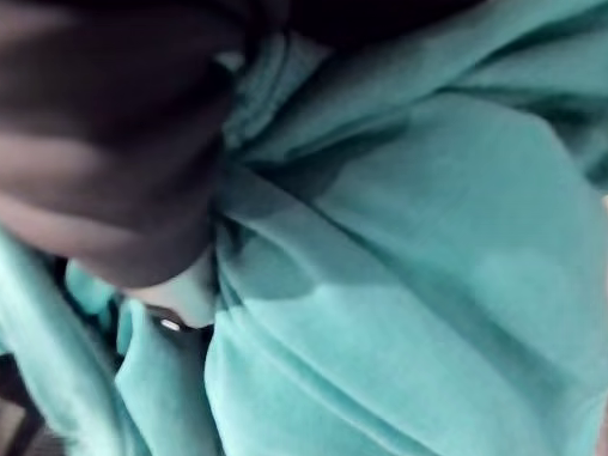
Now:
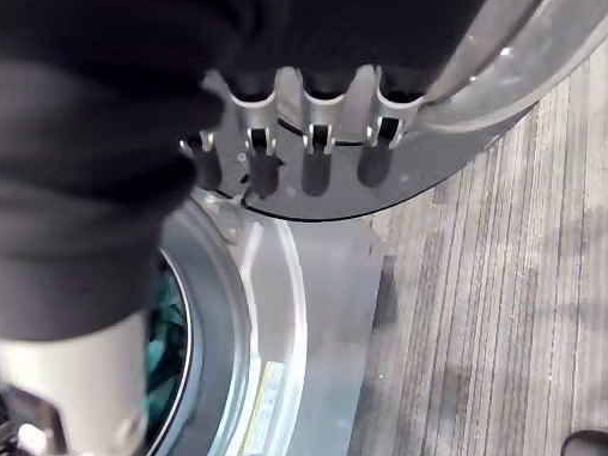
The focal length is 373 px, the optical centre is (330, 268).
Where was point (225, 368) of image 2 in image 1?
hidden
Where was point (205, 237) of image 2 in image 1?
hidden
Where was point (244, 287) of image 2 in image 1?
hidden
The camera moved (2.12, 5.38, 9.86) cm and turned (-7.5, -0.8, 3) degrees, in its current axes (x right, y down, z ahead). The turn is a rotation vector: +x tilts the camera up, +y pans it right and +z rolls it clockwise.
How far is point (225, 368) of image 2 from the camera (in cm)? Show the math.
Same point in image 1: hidden, so can't triangulate
Depth ≈ 64.5 cm
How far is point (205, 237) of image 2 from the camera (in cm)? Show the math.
Same point in image 1: hidden, so can't triangulate
Depth ≈ 70.3 cm
